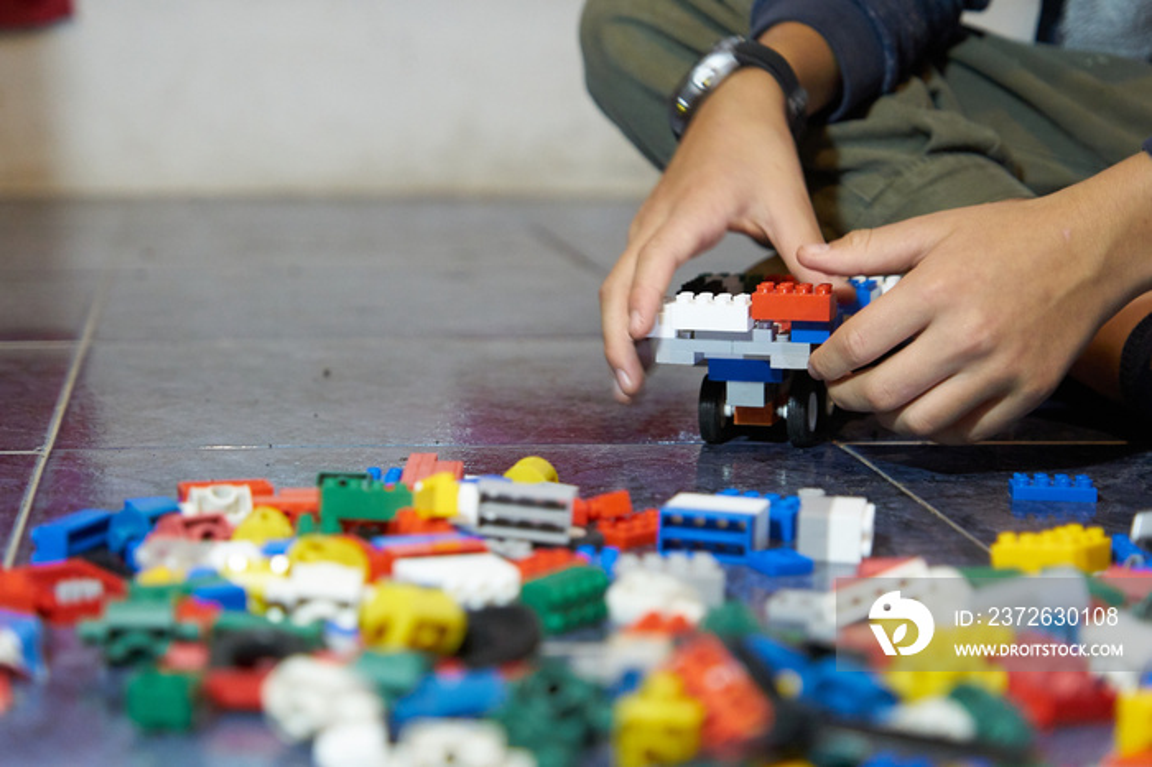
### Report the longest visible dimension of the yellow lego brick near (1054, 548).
Taking its longest dimension, the yellow lego brick near (1054, 548) measures about 3.6 centimetres.

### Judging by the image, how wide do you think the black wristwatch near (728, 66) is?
The black wristwatch near (728, 66) is approximately 5.0 centimetres in width.

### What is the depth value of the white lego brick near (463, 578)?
The white lego brick near (463, 578) lies at roughly 54.5 centimetres from the camera.

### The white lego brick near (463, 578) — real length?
The overall length of the white lego brick near (463, 578) works out to 3.6 centimetres.

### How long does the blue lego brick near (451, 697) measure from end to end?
The real-world length of the blue lego brick near (451, 697) comes to approximately 2.9 centimetres.

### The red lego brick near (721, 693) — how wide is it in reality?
Width-wise, the red lego brick near (721, 693) comes in at 1.3 centimetres.

